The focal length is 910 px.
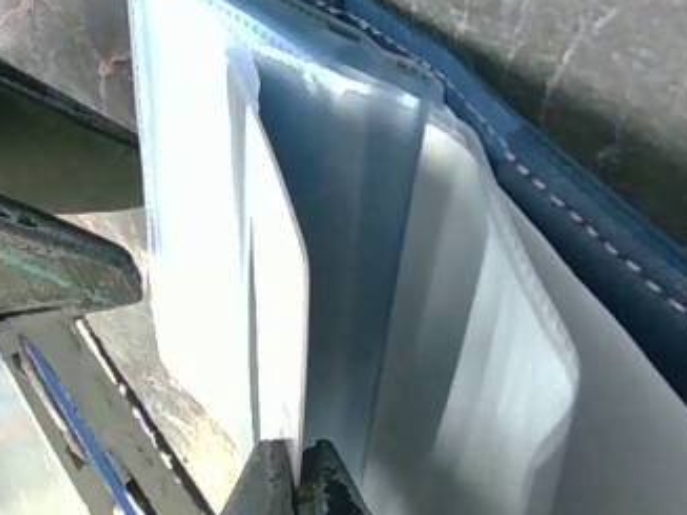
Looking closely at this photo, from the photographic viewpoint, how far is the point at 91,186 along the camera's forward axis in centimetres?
20.4

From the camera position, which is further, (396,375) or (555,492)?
(396,375)

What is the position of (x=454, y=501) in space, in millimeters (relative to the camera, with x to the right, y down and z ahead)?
(16, 34, 125)

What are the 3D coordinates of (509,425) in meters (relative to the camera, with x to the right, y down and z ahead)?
(0.020, 0.021, 0.111)

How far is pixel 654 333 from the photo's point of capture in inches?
3.90

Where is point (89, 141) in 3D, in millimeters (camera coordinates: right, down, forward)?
(-55, -24, 196)

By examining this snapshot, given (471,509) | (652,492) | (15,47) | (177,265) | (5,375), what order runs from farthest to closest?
(5,375), (15,47), (177,265), (471,509), (652,492)

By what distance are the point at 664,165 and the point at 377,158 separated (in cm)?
3.8

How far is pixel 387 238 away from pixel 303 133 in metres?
0.019

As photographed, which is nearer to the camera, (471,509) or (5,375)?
(471,509)

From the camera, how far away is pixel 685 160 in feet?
0.310

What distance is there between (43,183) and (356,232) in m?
0.105

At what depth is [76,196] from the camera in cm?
20.7

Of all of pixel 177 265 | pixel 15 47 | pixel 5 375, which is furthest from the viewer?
pixel 5 375

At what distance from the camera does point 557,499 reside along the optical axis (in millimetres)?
111

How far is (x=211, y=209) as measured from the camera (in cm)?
15.5

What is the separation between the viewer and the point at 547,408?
0.338 feet

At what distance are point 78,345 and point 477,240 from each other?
25.0 cm

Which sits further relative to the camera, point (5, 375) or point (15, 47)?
point (5, 375)

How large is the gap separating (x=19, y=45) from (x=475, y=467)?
0.717 feet

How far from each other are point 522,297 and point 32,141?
0.431 feet

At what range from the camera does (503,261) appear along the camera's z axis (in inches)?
4.18

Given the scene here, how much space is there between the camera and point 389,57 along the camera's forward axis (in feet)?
0.406
